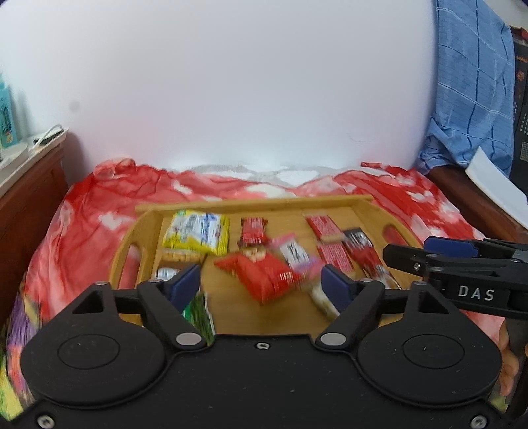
Operator: Is the yellow packet at 198,231 narrow enough for a 10 centimetres grip? Write 1 for yes and 0 for no.
Robot: 1
Operator: To get to the wooden tray at 237,313, what vertical direction in the photo does the yellow packet at 198,231 need to move in?
Robot: down
